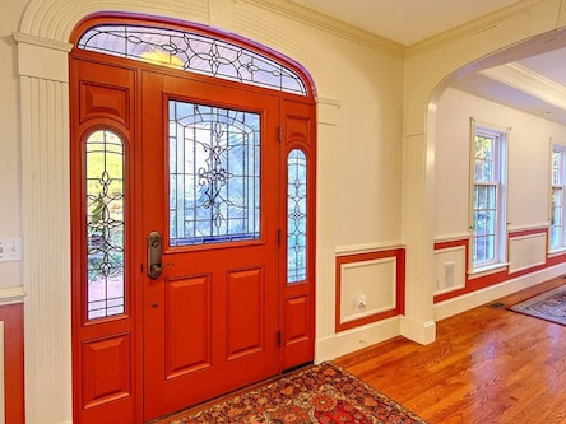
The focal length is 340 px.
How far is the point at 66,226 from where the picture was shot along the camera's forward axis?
1846mm

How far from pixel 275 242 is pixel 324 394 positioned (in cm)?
112

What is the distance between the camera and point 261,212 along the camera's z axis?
2.54 metres

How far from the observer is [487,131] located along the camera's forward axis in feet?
14.7

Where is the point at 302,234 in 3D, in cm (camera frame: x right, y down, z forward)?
(16, 18, 280)

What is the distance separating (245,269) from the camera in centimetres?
251

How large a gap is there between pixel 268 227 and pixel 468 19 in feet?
7.67

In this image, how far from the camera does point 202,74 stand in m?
2.24

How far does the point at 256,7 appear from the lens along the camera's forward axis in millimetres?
2387

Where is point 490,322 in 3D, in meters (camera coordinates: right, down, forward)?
(2.30, 1.22, 3.79)

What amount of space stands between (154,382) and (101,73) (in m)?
1.87

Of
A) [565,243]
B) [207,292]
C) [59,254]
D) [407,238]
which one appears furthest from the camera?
[565,243]

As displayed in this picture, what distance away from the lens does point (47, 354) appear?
6.03 ft

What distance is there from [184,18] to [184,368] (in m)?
2.24

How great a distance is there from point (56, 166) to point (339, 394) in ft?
7.50

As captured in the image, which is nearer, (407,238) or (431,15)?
(431,15)

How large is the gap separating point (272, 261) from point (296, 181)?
2.15 feet

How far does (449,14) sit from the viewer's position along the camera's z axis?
262 centimetres

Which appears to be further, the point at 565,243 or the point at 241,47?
the point at 565,243

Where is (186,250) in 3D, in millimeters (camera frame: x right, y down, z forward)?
(-619, 243, 2246)

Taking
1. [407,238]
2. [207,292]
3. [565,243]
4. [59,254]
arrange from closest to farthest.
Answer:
[59,254] < [207,292] < [407,238] < [565,243]

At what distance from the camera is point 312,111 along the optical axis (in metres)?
2.73

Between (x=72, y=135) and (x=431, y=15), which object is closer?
(x=72, y=135)
